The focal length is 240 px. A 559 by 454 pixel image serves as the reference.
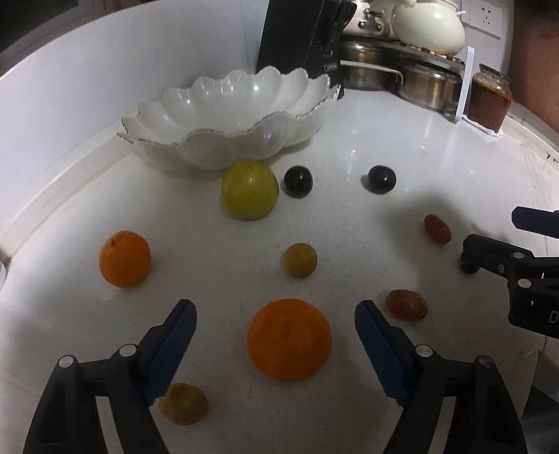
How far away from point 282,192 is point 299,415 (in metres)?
0.183

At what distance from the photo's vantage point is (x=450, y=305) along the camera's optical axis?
0.443 feet

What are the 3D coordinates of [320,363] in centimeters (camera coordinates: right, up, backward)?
(2.1, -6.8, -10.5)

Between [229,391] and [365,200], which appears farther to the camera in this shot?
[365,200]

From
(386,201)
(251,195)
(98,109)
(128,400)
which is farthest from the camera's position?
(98,109)

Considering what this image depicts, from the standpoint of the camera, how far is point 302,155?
0.882ft

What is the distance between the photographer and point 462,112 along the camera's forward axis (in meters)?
0.324

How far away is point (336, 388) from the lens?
0.365ft

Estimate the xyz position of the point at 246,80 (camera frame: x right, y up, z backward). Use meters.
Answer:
(-0.057, 0.258, -0.364)

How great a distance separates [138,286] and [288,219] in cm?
13.6

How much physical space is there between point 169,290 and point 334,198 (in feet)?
0.527

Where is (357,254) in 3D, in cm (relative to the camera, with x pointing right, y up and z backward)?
(5.8, -2.1, -17.3)

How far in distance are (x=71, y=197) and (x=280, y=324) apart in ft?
1.240

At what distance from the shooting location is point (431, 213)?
19.7 cm

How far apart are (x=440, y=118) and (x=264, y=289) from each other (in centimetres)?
47.8

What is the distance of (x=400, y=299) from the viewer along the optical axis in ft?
0.428

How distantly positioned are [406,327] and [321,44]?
41.2 cm

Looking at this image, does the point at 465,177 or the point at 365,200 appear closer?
the point at 365,200

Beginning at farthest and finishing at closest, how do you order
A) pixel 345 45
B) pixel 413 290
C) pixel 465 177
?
pixel 345 45
pixel 465 177
pixel 413 290

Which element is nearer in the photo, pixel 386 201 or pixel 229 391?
pixel 229 391

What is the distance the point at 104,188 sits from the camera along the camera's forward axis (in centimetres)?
27.1

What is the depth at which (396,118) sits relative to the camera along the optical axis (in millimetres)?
350

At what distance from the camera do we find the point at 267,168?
0.193 m
